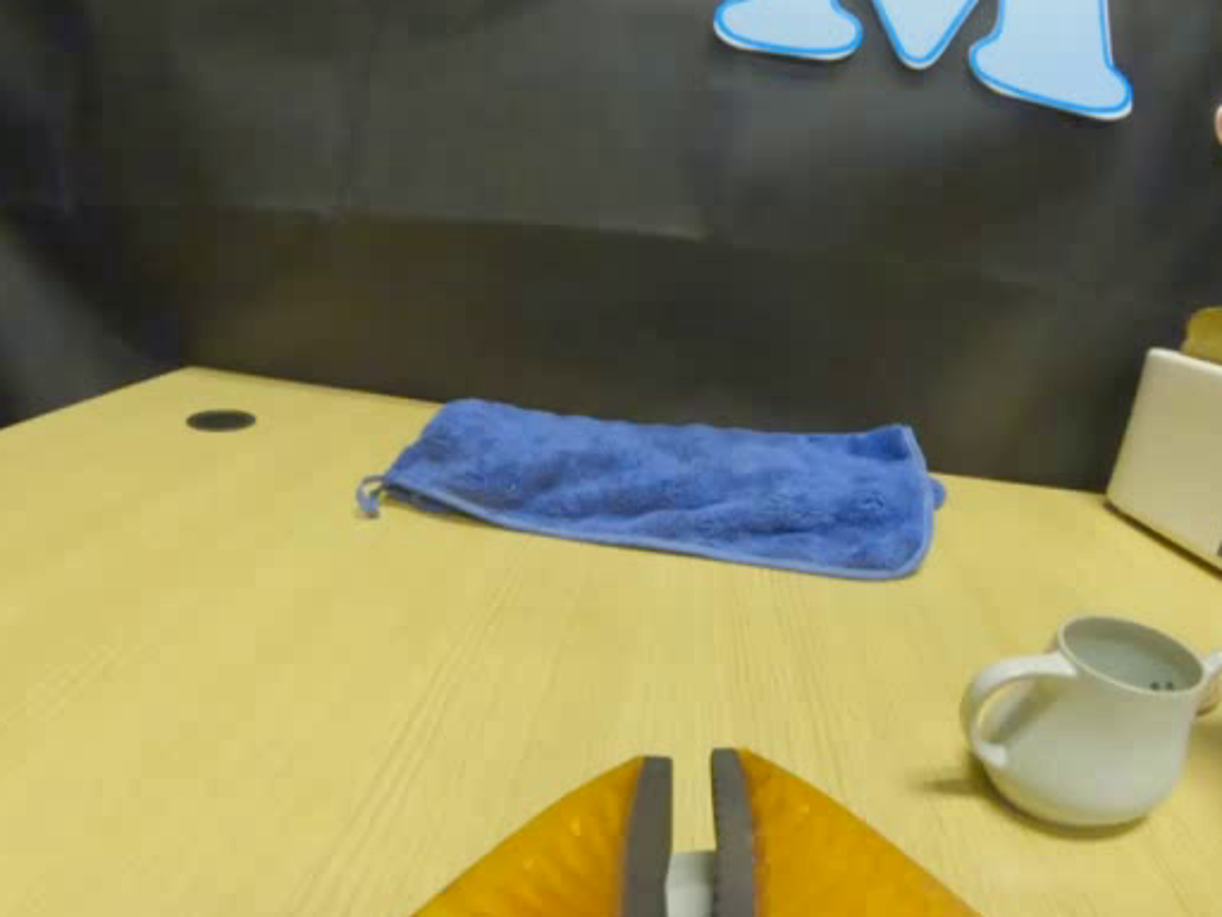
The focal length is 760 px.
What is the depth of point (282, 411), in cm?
60.3
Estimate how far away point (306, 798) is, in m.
0.200
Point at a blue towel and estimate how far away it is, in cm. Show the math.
Location: (798, 502)
Edges: (386, 471), (934, 505)
Span in the image = √((934 - 386)² + (505 - 471)²) = 549 px
Real span ≈ 37.2 cm
Distance = focal length × real span / span in the image = 760 × 37.2 / 549 = 51.5 cm
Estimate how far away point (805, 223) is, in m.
0.629
